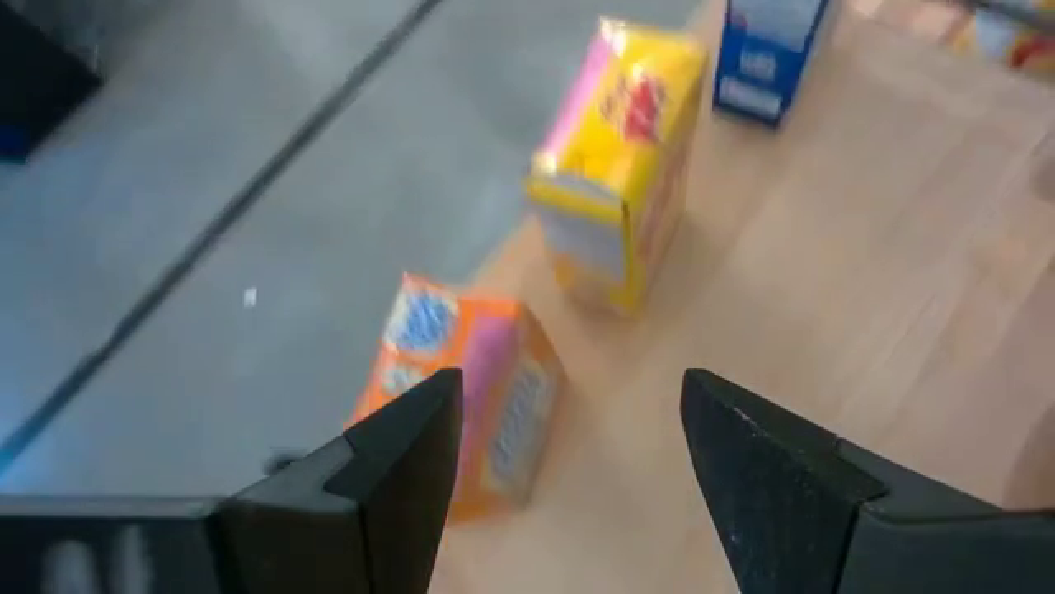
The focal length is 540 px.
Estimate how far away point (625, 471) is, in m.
0.258
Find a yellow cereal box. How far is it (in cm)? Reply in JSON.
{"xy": [605, 180], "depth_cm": 17.1}
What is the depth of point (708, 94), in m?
0.314
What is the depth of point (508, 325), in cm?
16.6
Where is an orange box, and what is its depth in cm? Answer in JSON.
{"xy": [473, 332], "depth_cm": 16.4}
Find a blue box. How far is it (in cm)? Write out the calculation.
Position in the image: (775, 32)
Edge pixels: (721, 48), (807, 63)
Size in pixels = sqrt((807 - 721)^2 + (63 - 48)^2) = 87 px
Actual size: about 4.1 cm
Depth = focal length * actual size / size in pixels = 540 * 4.1 / 87 = 25.4 cm
